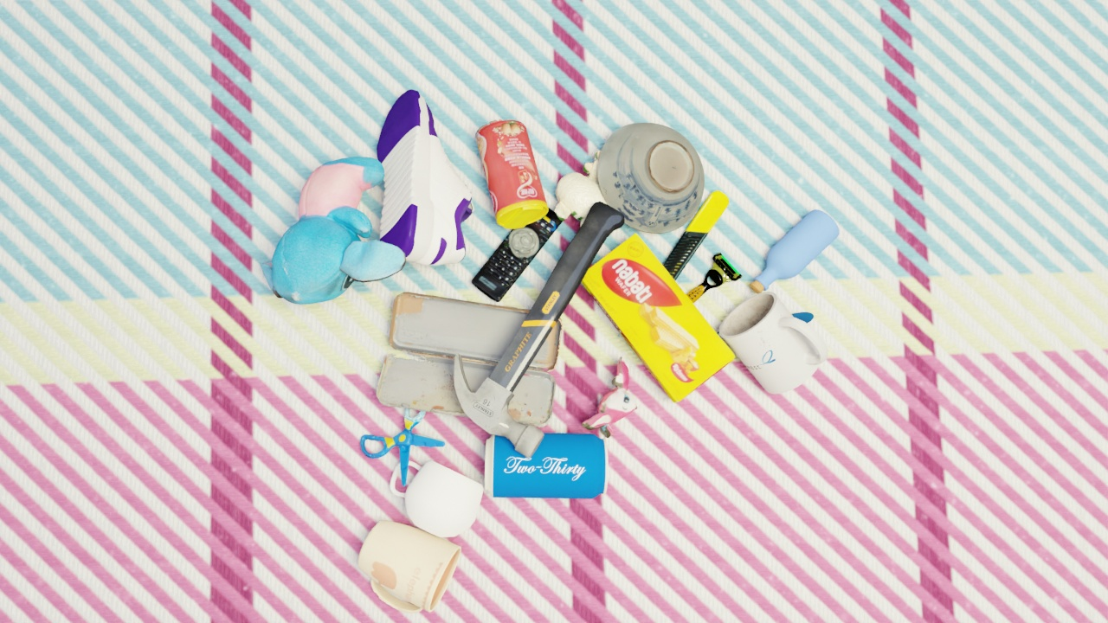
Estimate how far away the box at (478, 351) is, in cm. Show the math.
Edges: (383, 360), (554, 385)
Actual size ≈ 21.5 cm
Size in pixels = √((554 − 383)² + (385 − 360)²) = 173 px
Focal length ≈ 790 px
Depth = focal length × actual size / size in pixels = 790 × 21.5 / 173 = 98.2 cm
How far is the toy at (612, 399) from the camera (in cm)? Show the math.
Edges: (625, 363), (586, 429)
Actual size ≈ 9.6 cm
Size in pixels = √((625 − 586)² + (429 − 363)²) = 77 px
Depth = focal length × actual size / size in pixels = 790 × 9.6 / 77 = 98.5 cm
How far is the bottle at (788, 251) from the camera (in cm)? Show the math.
Edges: (752, 289), (831, 217)
Actual size ≈ 13.8 cm
Size in pixels = √((831 − 752)² + (289 − 217)²) = 107 px
Depth = focal length × actual size / size in pixels = 790 × 13.8 / 107 = 101.9 cm
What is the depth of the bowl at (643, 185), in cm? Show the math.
Edges: (650, 123), (650, 233)
Actual size ≈ 13.9 cm
Size in pixels = 233 − 123 = 110 px
Depth = focal length × actual size / size in pixels = 790 × 13.9 / 110 = 99.8 cm
